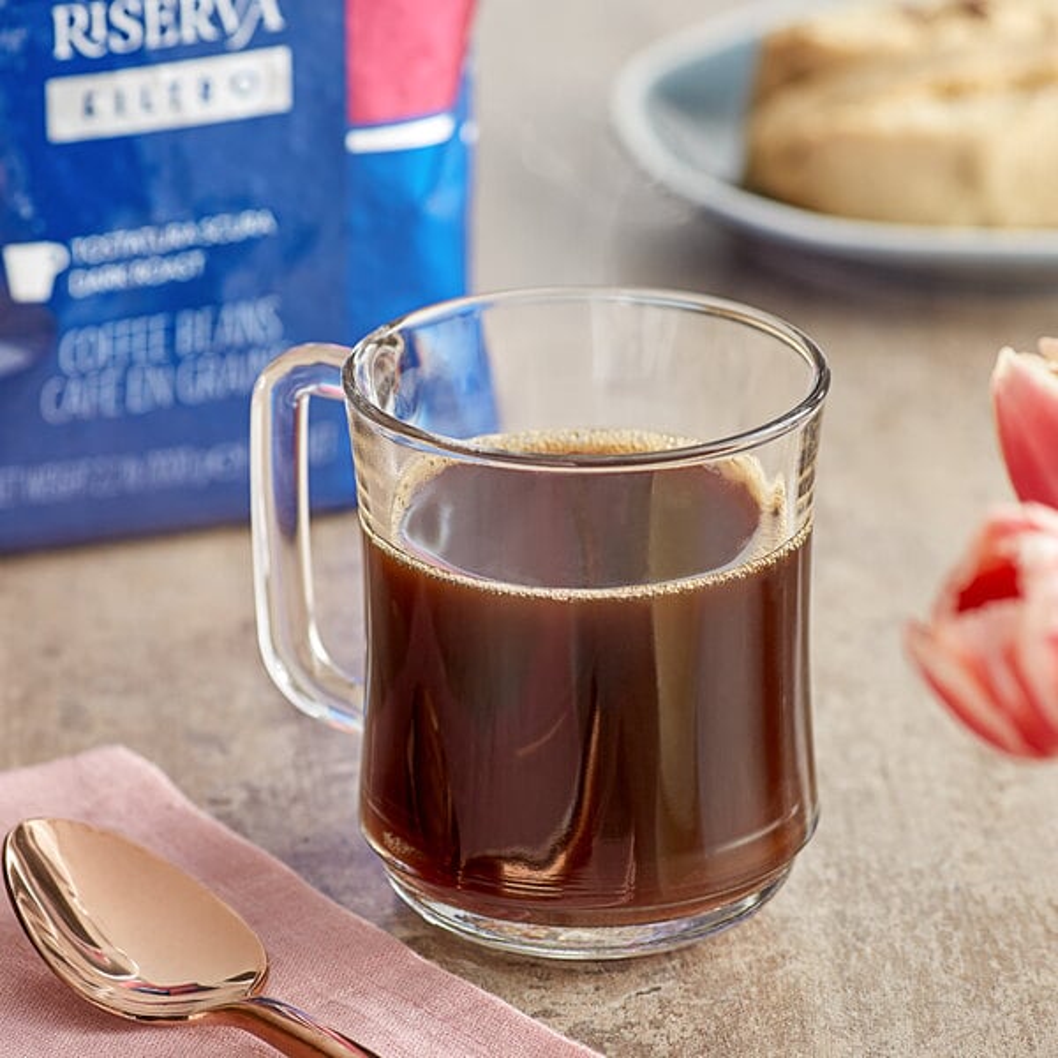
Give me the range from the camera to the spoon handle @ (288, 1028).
47.7 centimeters
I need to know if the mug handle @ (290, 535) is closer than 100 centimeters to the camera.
yes
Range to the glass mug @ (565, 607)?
47.8 centimeters
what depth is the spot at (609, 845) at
49.1 centimeters
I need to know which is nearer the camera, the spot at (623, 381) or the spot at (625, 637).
the spot at (625, 637)
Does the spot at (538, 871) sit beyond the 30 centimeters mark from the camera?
yes
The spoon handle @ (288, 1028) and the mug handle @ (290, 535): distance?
10.3 centimeters
